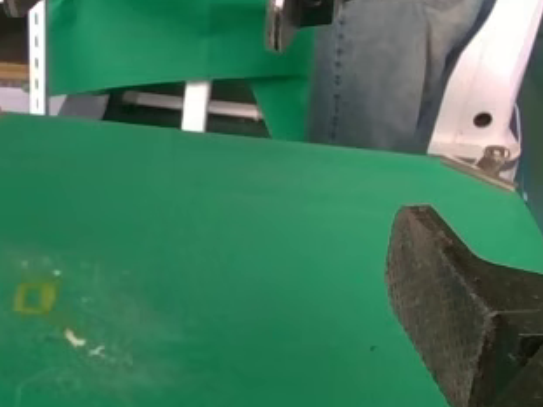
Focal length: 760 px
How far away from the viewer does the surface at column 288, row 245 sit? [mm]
642
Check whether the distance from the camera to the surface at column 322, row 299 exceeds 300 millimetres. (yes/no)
yes
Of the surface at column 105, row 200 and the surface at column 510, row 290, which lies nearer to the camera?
surface at column 510, row 290
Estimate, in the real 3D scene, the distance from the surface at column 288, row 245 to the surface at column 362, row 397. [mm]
153
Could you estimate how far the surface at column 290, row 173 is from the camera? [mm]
729
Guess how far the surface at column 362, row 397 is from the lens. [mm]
530
